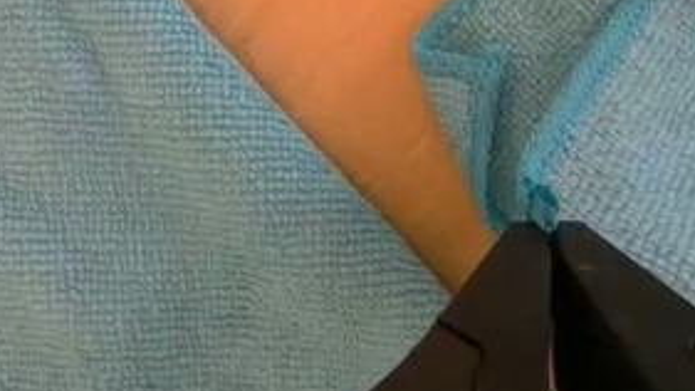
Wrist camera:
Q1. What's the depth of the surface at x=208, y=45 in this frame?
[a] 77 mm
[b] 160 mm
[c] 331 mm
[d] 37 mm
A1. [b]

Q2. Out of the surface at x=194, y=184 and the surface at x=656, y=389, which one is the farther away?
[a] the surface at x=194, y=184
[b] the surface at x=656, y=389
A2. [a]

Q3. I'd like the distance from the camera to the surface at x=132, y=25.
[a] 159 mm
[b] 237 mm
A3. [a]

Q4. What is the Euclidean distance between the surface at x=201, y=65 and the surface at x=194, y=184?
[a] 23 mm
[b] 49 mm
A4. [a]

